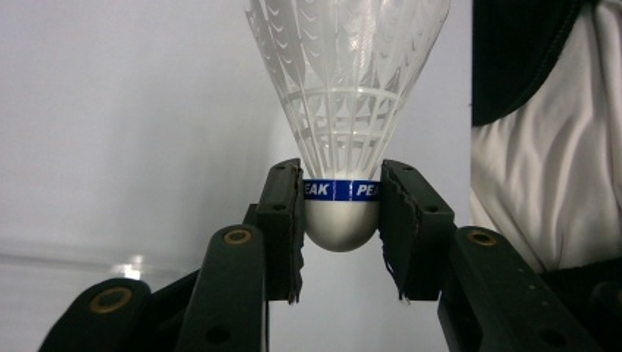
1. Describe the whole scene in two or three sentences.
A dark gripper holds a white plastic shuttlecock with a blue band between its two jaws, with the rounded base pointing toward the bottom of the photo. Behind it is a plain, pale grey-white surface. Wrinkled light fabric and some black material are visible along the right side.
2. Estimate depth: the translucent white plastic shuttlecock located at (345, 110). Give it in centimetres. Return JSON.
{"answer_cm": 8.4}
3. The translucent white plastic shuttlecock located at (345, 110) and pixel (603, 267): distance, in centimetres? Return JSON.
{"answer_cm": 31.0}
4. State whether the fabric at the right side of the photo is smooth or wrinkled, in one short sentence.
The pale fabric on the right is wrinkled, with several visible folds.
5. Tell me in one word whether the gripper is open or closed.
Closed
